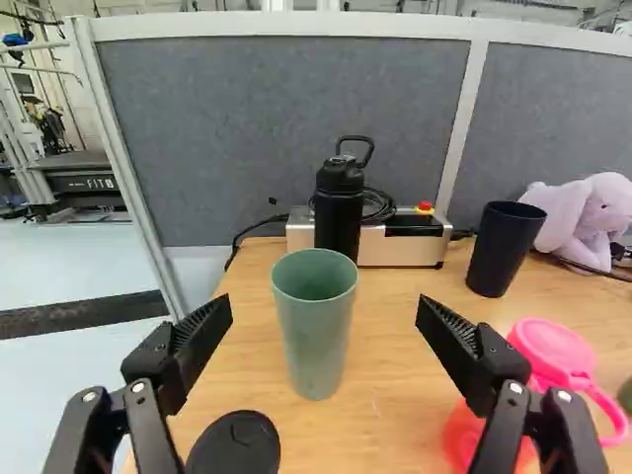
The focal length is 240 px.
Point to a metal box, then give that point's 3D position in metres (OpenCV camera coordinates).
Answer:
(411, 243), at (0.183, -0.007, 0.495)

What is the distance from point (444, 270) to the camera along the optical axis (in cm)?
52.4

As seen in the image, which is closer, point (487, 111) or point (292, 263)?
point (292, 263)

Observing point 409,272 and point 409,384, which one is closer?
point 409,384

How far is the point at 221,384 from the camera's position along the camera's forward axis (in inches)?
11.87

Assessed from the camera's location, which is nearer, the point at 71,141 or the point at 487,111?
the point at 487,111

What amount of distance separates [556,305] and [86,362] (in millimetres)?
1698

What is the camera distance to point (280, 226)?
0.681 metres

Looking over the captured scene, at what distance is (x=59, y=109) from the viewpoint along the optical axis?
488.6 cm

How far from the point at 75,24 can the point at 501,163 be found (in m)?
1.040

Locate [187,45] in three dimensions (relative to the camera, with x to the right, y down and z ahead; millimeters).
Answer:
(-292, -428, 493)

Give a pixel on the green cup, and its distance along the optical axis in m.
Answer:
(316, 340), 0.226 m

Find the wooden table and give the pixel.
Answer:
(385, 365)

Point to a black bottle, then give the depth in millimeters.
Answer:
[339, 213], 331 millimeters

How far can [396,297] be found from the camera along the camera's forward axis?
445 millimetres

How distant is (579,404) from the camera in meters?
0.090

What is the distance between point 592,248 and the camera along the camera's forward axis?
1.663 ft

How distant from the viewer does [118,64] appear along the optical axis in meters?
0.502

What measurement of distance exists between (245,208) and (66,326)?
140.7 cm

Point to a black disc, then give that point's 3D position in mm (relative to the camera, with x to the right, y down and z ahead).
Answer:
(235, 449), at (-91, 210, 240)

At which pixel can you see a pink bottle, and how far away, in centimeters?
(554, 360), 14.6 centimeters

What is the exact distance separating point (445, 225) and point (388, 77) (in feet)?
1.186

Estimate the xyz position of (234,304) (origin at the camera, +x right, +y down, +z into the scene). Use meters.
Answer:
(-0.163, 0.106, 0.430)
